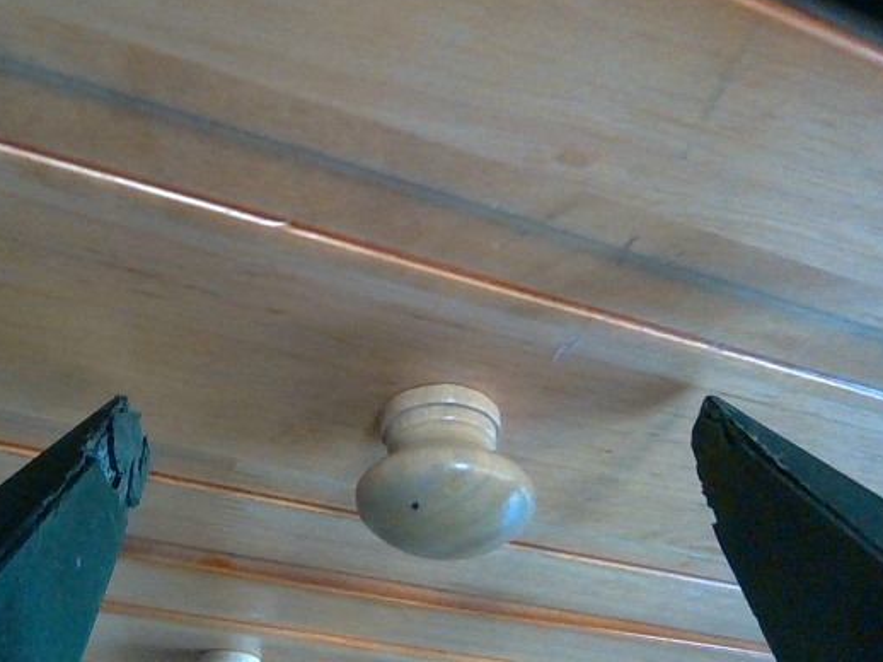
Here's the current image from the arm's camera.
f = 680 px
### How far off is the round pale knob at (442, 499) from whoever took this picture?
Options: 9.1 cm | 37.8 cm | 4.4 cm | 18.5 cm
9.1 cm

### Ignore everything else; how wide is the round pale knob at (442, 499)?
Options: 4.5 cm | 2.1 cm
2.1 cm

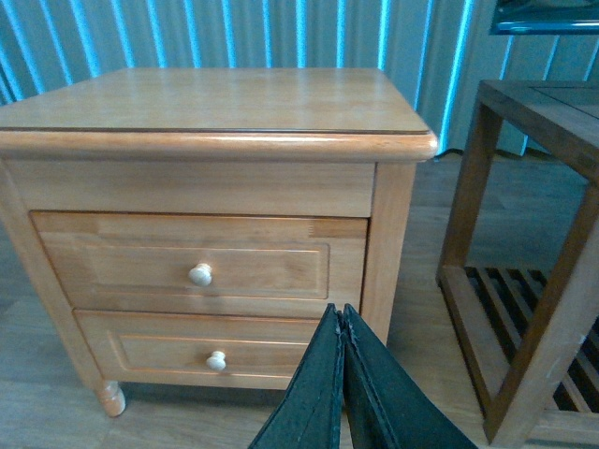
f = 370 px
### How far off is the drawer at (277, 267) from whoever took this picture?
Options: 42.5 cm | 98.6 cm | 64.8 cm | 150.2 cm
42.5 cm

